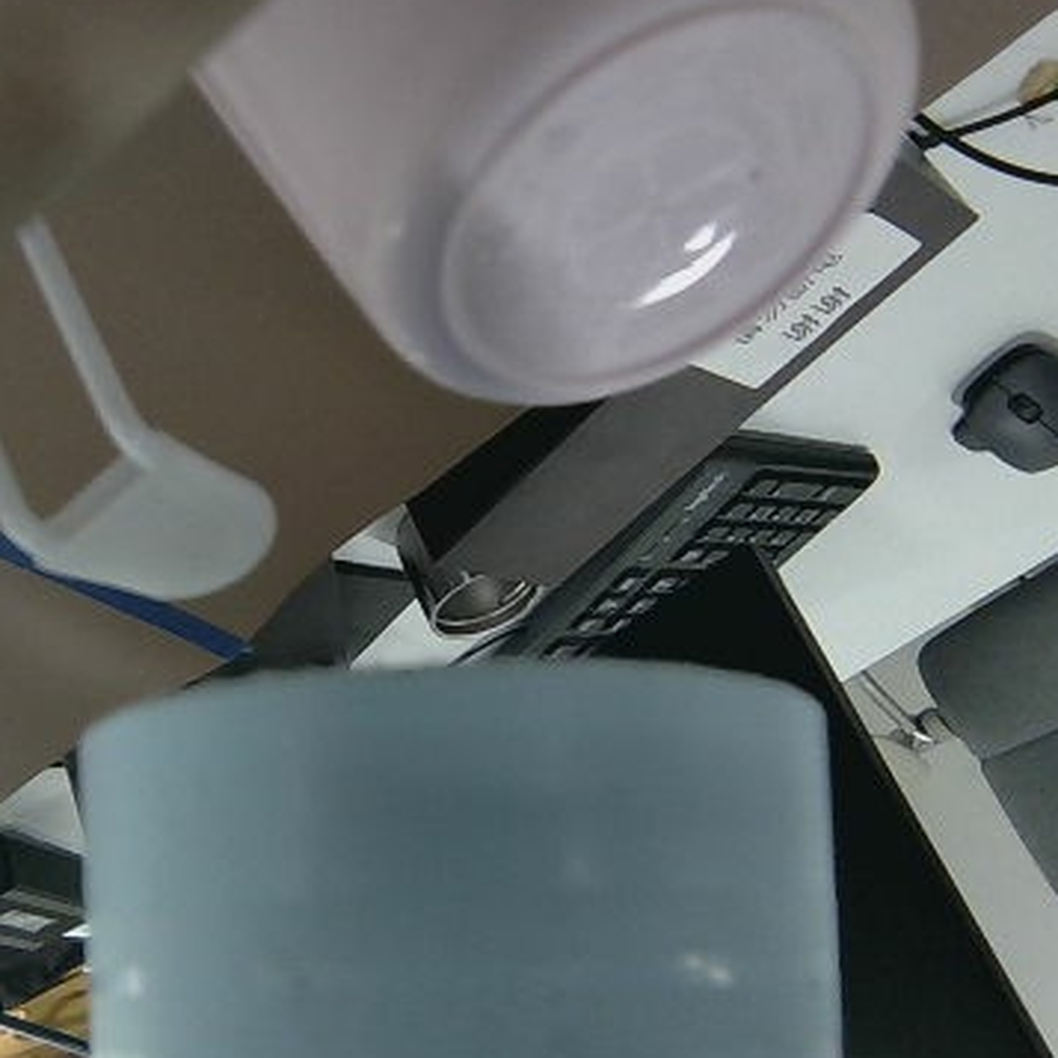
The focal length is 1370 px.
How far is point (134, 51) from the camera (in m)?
0.08
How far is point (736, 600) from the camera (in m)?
0.48
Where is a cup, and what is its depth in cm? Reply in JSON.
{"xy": [463, 949], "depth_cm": 10.0}
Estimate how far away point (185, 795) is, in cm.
11.0
